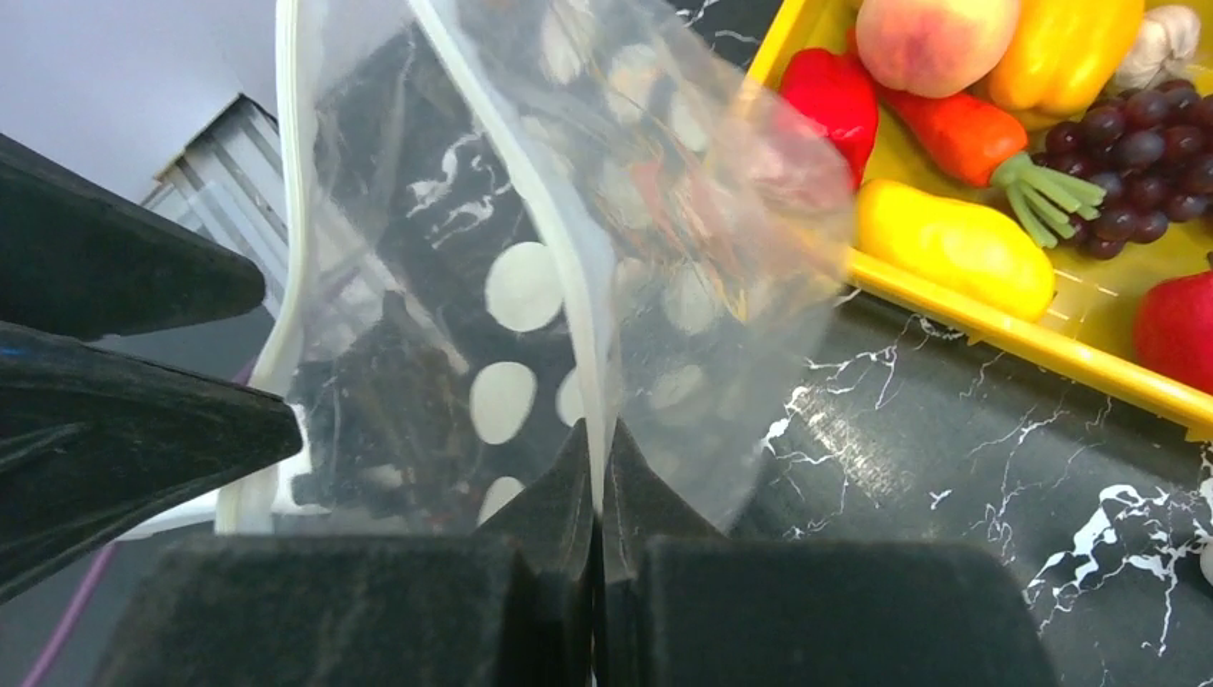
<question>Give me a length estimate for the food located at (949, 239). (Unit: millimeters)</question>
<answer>approx. 115 mm</answer>
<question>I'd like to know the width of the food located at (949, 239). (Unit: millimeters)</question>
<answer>approx. 49 mm</answer>
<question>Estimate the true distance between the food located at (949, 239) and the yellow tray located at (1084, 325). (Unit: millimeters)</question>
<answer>approx. 113 mm</answer>
